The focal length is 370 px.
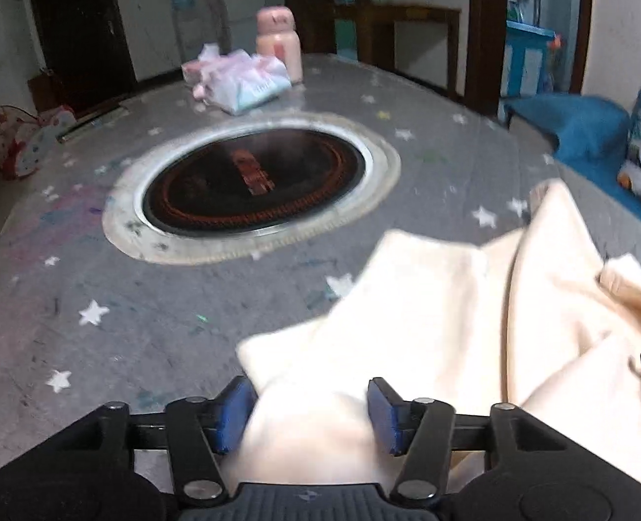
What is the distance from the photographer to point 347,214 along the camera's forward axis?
0.303m

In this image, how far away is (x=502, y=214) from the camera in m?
0.292

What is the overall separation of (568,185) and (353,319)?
31.6cm

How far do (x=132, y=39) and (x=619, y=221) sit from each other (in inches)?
193.61

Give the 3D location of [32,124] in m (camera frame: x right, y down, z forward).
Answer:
(-2.767, -1.418, 2.576)

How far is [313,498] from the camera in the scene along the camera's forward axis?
5.6 centimetres

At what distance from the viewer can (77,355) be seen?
0.676 feet

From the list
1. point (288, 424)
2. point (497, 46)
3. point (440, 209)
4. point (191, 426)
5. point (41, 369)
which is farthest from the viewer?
point (497, 46)

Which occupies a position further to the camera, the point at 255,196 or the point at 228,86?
the point at 228,86

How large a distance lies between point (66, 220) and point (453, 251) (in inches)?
15.77

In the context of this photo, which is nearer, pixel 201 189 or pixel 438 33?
pixel 201 189

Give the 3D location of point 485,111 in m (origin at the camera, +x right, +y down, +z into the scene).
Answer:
(1.185, -1.096, 2.313)

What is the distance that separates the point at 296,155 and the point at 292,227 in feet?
0.457

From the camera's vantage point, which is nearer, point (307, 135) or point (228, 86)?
point (307, 135)

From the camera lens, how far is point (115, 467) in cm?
5.7

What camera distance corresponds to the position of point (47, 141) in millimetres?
2373

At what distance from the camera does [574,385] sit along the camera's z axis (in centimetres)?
13.9

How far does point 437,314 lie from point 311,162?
24.6cm

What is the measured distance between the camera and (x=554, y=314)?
0.633ft

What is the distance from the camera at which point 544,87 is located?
8.965ft

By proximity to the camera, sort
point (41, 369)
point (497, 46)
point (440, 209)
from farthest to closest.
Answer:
point (497, 46) → point (440, 209) → point (41, 369)

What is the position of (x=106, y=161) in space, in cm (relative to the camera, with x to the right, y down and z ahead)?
(-31.5, -15.5, 46.5)

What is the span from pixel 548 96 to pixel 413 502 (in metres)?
1.391
